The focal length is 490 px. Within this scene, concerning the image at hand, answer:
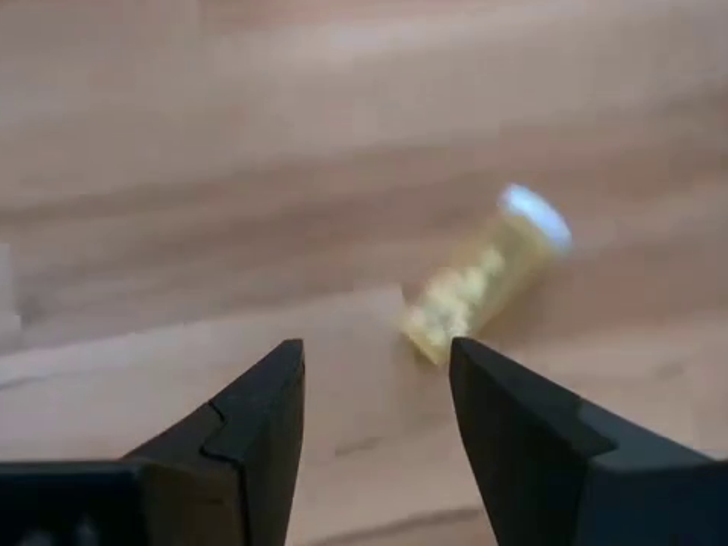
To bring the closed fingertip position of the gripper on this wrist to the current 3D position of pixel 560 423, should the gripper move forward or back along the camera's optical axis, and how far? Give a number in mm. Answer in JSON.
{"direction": "back", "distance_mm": 41}

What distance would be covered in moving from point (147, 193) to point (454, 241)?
117 millimetres

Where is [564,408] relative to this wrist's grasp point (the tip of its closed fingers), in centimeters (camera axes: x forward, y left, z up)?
(-3.6, -2.4, -0.1)

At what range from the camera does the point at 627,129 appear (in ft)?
0.639

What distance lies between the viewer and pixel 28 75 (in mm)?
176

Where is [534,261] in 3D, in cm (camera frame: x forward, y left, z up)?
(19.1, -6.5, 0.4)

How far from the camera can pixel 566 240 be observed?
0.192 m

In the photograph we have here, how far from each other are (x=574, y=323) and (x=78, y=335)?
18.8 centimetres

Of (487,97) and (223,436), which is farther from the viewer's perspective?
(487,97)

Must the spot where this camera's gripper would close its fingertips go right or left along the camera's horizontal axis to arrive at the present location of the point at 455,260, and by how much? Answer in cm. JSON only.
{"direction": "right", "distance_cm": 3.0}

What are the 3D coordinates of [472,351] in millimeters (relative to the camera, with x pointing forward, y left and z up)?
(99, -21, -16)

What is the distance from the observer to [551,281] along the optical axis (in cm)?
19.2

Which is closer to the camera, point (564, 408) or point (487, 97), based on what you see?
point (564, 408)

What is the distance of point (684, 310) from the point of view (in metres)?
0.196

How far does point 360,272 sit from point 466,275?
40mm

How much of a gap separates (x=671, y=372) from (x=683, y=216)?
6.1cm

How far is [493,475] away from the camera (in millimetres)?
86

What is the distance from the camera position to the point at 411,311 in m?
0.187

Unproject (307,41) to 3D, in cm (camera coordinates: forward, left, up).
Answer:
(18.4, 2.2, 8.7)

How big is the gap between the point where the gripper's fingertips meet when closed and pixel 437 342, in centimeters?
7.7

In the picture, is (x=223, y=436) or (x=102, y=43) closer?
(x=223, y=436)

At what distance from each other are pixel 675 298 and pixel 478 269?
7.9cm

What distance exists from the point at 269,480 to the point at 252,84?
0.153 metres

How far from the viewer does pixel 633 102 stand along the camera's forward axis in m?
0.195

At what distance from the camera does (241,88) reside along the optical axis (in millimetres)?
182
